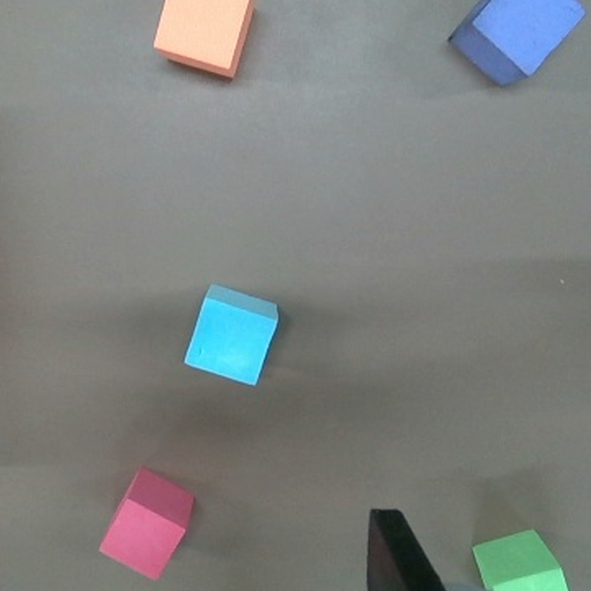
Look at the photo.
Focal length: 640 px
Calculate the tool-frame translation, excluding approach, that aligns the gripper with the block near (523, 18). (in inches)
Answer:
right 8.9 inches, then up 9.0 inches
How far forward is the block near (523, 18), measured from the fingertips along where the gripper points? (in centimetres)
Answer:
~31.2 centimetres
